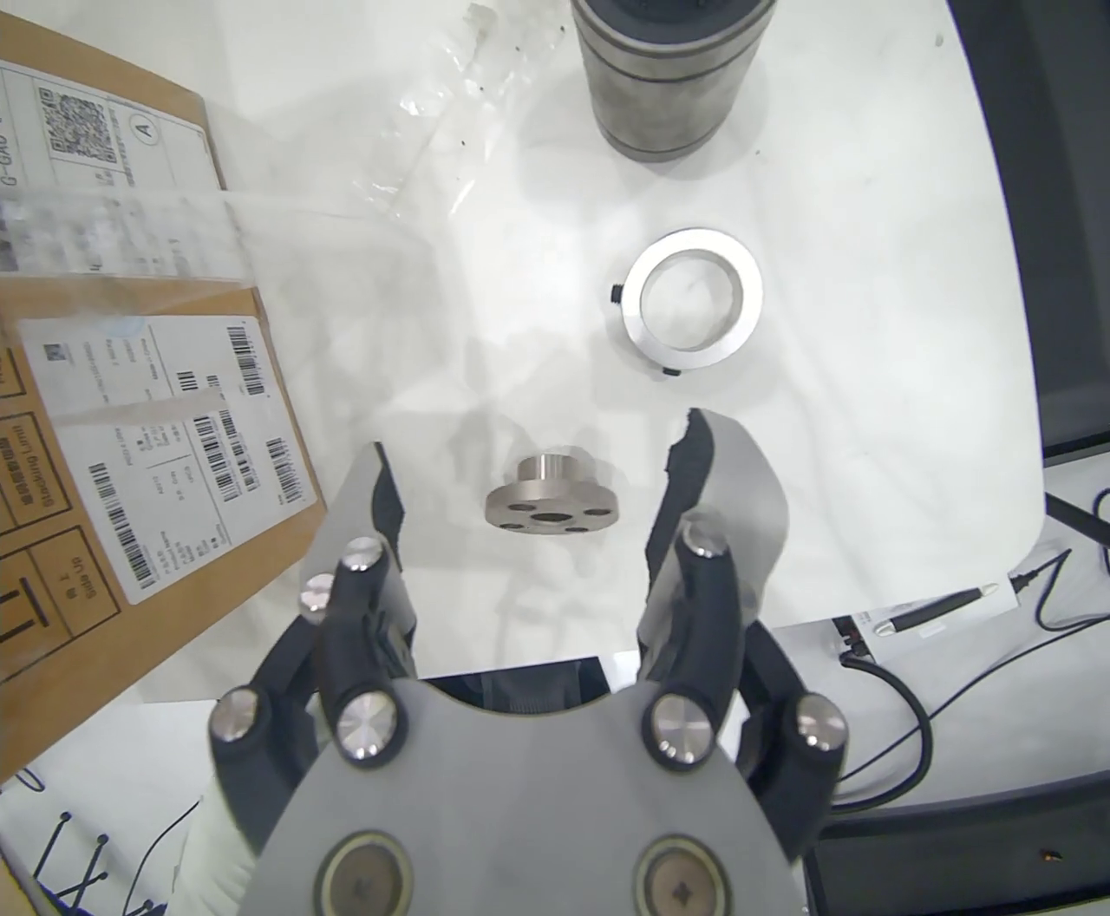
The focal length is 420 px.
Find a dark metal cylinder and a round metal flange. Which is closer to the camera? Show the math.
Dark metal cylinder: at (664, 65), depth ≈ 9.0 cm
Round metal flange: at (714, 246), depth ≈ 13.9 cm
Depths: 9.0 < 13.9
Closer: dark metal cylinder
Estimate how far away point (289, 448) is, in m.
0.21
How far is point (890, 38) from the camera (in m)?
0.12
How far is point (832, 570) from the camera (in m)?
0.17
